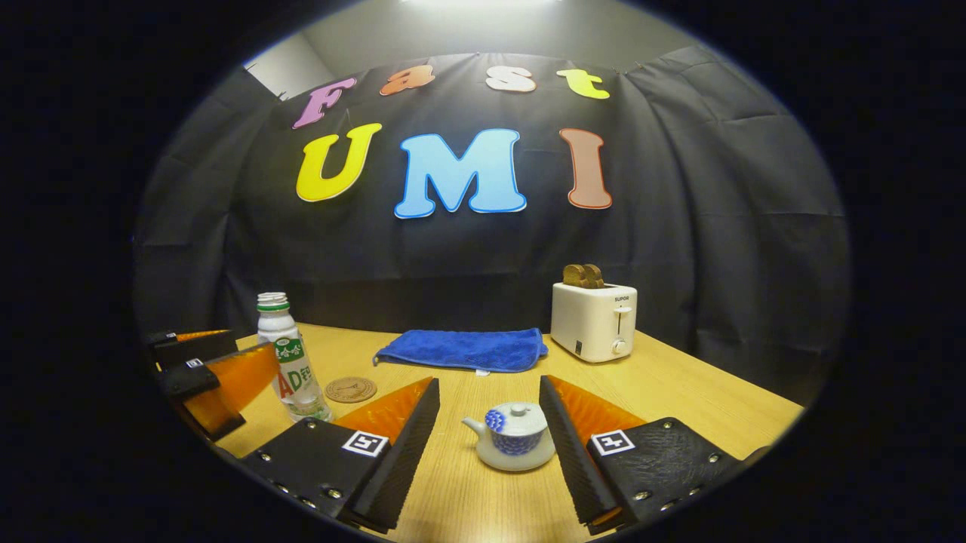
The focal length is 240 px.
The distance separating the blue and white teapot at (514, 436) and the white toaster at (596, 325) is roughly 32.2 cm.
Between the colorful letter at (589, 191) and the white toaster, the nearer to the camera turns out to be the white toaster.
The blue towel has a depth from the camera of 46.5 cm.
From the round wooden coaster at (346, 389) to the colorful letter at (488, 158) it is 71.5 cm.
